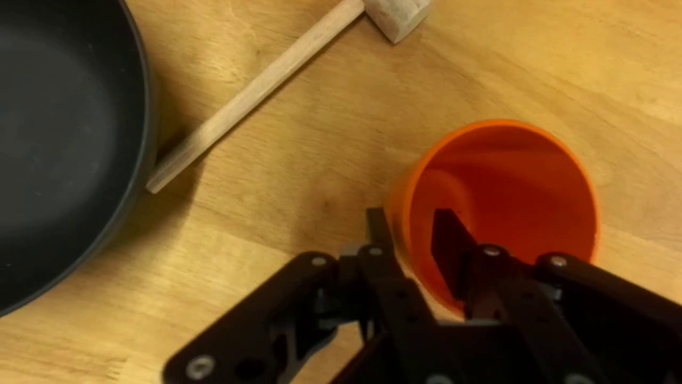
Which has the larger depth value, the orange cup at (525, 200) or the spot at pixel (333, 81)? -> the spot at pixel (333, 81)
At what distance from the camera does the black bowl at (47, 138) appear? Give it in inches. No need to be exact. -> 8 inches
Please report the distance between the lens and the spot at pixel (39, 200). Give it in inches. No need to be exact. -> 8 inches
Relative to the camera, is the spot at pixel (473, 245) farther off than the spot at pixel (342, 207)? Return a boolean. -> false
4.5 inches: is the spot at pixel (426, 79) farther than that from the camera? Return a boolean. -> true
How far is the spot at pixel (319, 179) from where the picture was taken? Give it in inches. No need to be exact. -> 9 inches
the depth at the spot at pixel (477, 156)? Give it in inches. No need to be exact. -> 8 inches
